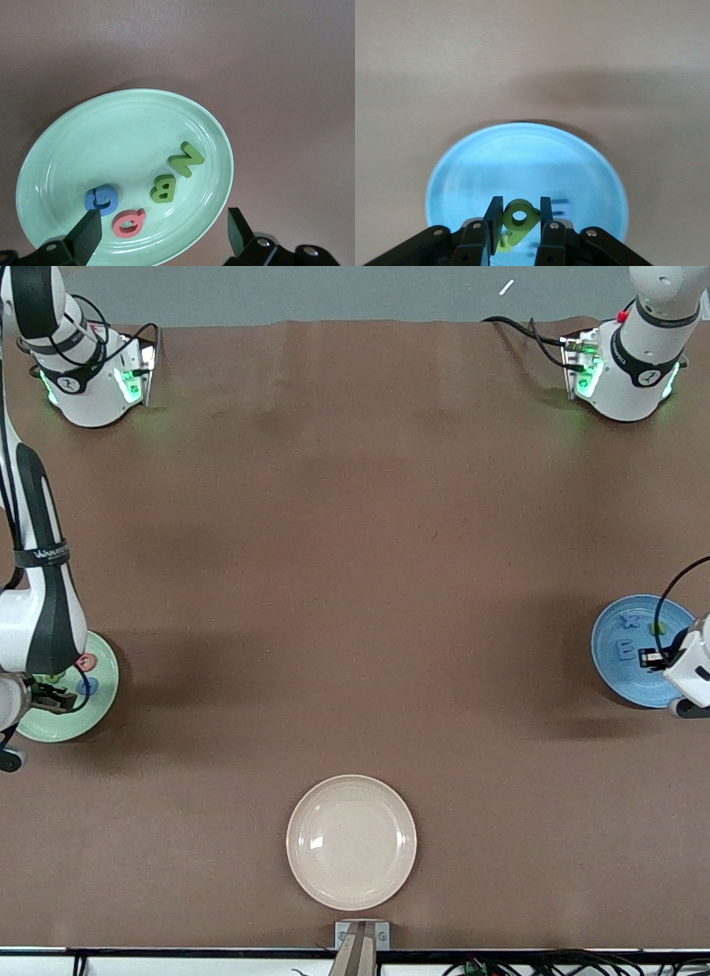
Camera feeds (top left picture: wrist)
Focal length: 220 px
[request] Figure out whether the pale mint plate at (111, 144) lies left or right of the hand.
[reply] Left
[request] How far forward is the pale mint plate at (111, 144), measured from the fingertips along where the gripper points?
[reply] ~4.2 cm
